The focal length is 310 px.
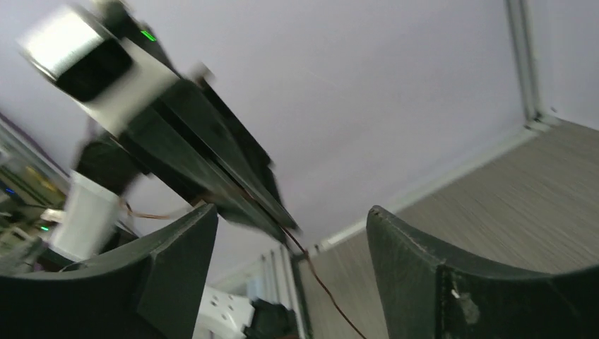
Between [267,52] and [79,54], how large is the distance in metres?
0.499

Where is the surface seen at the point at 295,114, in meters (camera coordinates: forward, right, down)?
(0.692, 0.000, -0.132)

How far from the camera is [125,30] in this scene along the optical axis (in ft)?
0.605

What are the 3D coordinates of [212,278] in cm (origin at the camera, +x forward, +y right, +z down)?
(87.3, -23.9, 30.2)

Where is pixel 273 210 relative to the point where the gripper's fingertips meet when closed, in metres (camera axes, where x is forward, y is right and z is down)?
(0.036, -0.011, 0.005)

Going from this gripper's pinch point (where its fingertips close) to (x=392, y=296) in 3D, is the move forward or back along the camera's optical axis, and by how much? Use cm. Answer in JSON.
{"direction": "back", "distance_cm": 3.9}

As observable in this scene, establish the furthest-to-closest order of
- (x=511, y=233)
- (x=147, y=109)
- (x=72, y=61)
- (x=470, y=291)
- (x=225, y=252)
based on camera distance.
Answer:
(x=225, y=252)
(x=511, y=233)
(x=147, y=109)
(x=72, y=61)
(x=470, y=291)

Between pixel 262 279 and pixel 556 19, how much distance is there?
2.808 ft

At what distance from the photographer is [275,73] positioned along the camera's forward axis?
644 mm

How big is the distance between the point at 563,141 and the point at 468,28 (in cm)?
31.5

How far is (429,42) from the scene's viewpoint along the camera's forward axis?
26.00 inches

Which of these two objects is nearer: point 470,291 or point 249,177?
point 470,291

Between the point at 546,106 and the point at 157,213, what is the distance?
38.78 inches

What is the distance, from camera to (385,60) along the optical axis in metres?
0.666

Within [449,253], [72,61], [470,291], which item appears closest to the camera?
[470,291]

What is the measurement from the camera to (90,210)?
0.359 metres

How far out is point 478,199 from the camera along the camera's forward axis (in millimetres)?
643

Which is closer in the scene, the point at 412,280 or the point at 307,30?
the point at 412,280

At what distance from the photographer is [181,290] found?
0.340ft

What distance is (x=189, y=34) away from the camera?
23.09 inches

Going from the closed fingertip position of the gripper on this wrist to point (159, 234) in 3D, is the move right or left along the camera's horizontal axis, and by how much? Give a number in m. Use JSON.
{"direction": "left", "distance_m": 0.042}

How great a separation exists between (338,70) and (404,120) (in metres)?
0.210

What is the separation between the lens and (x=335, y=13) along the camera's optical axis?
60.8cm

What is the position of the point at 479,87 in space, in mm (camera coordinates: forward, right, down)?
(729, 443, -206)

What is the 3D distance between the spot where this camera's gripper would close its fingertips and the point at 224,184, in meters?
0.059

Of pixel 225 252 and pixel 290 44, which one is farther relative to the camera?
pixel 225 252

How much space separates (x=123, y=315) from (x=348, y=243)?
705mm
